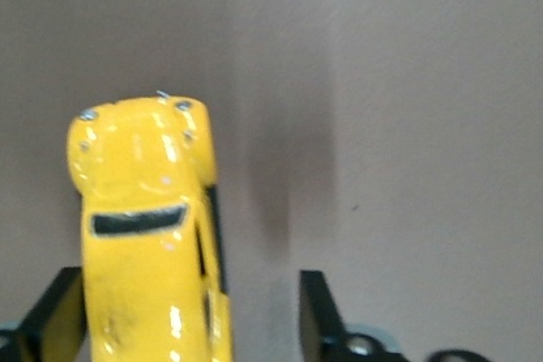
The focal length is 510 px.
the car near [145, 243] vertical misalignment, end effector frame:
up: 2.9 centimetres
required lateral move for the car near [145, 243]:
left
